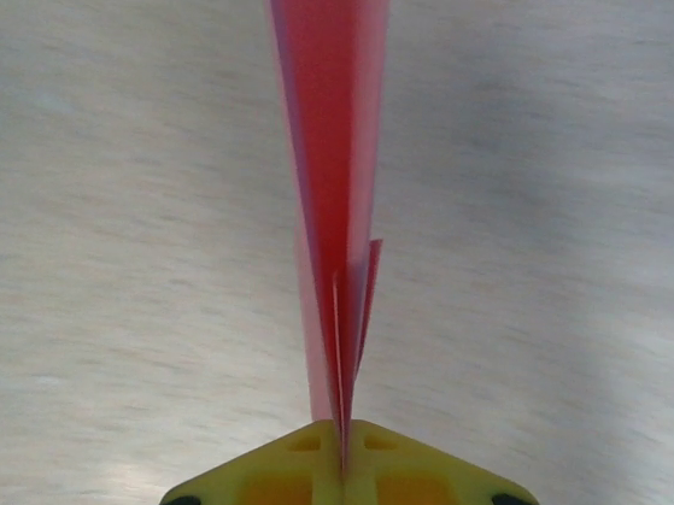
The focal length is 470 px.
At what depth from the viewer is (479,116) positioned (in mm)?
256

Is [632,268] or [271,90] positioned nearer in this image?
[632,268]

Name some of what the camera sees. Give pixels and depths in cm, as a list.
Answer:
- paper plane (333, 157): 26.8 cm

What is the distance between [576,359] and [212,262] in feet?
0.654

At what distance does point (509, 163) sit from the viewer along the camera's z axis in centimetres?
25.2

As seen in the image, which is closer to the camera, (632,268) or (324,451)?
(324,451)

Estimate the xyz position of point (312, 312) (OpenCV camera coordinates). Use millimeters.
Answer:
(-13, 32, 253)

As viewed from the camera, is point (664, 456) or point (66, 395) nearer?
point (664, 456)

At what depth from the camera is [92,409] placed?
260 millimetres

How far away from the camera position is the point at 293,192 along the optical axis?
0.263 meters

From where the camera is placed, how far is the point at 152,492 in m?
0.252

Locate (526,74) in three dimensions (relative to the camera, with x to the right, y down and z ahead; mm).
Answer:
(102, -96, 257)

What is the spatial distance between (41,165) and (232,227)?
124 mm

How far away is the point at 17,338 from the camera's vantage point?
26.9 cm

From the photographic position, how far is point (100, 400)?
26.0cm

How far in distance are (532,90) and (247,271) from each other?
0.182 metres

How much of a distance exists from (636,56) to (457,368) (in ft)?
0.625

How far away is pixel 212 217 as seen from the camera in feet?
0.870
